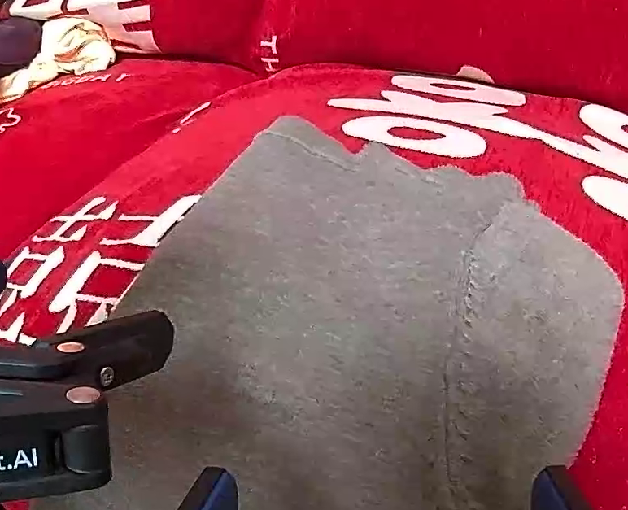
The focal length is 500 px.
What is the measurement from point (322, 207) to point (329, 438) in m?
0.13

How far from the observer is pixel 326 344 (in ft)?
0.64

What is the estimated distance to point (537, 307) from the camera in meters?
0.19

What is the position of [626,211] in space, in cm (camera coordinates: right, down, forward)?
(21.3, -3.9, 29.9)

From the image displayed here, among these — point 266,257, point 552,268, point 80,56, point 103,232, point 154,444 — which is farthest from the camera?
point 80,56

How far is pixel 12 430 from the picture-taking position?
7.9 centimetres

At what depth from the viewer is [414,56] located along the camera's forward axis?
50.9cm

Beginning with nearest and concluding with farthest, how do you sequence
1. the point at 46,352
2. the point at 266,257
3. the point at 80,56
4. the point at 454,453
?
the point at 46,352, the point at 454,453, the point at 266,257, the point at 80,56

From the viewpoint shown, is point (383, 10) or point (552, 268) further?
point (383, 10)

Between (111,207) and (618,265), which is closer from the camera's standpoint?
(618,265)

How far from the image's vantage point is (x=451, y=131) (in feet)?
1.31

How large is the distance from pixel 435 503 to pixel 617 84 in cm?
43.3

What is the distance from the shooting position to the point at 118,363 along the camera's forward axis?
0.13 m

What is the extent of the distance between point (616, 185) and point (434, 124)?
16.0 centimetres

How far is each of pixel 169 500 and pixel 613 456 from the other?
0.18 m

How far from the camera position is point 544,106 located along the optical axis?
17.40 inches

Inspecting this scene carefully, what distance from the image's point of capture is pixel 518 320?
0.601 feet

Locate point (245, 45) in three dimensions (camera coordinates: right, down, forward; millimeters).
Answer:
(-96, -280, 622)

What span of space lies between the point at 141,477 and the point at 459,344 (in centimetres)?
13.1

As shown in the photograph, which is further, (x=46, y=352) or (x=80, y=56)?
(x=80, y=56)

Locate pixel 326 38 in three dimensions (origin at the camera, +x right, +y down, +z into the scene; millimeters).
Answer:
(8, -251, 541)

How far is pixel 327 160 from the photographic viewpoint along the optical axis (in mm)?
303

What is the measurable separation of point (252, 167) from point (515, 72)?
0.32m
